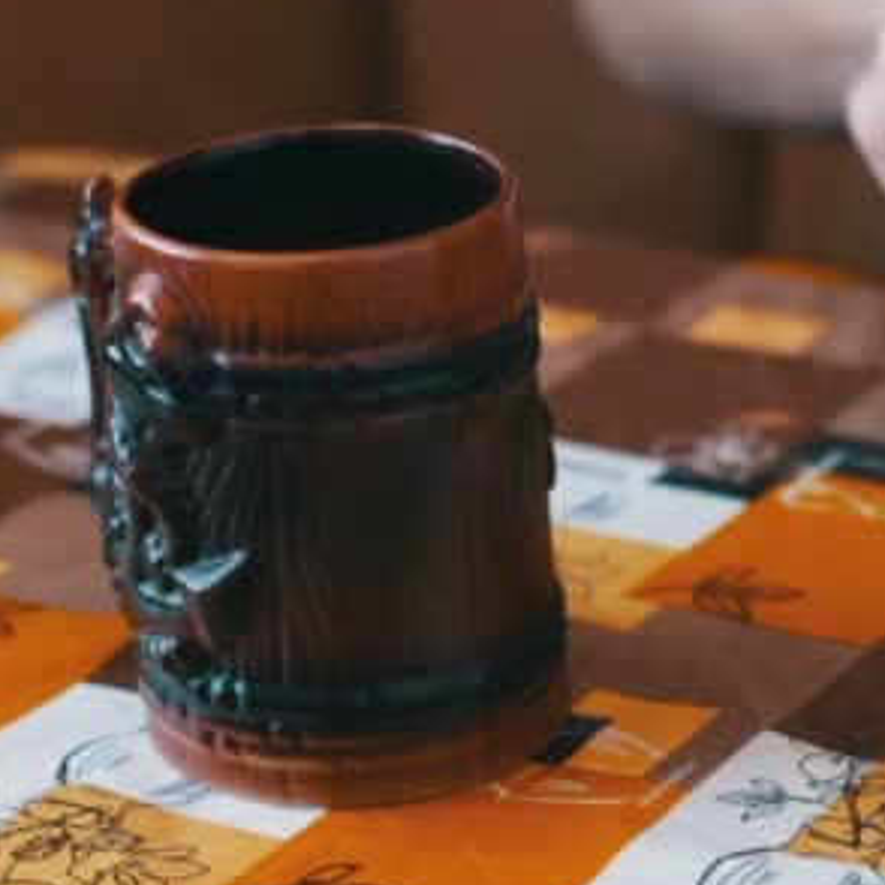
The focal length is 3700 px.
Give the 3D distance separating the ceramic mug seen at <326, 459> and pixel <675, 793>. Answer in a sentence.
Measured point to point, the ceramic mug seen at <326, 459> and pixel <675, 793> are 117 mm apart.
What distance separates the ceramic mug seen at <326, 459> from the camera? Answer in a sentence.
In this image, the depth of the ceramic mug seen at <326, 459> is roughly 800 mm.
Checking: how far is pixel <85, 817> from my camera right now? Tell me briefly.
The photo places pixel <85, 817> at a depth of 842 mm.
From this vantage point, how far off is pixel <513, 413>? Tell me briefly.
Pixel <513, 413> appears at a camera distance of 825 mm.
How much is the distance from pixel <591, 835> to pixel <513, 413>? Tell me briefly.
Between pixel <591, 835> and pixel <513, 413>, the distance is 96 mm.
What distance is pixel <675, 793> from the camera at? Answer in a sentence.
In this image, the depth of pixel <675, 793> is roughly 848 mm.
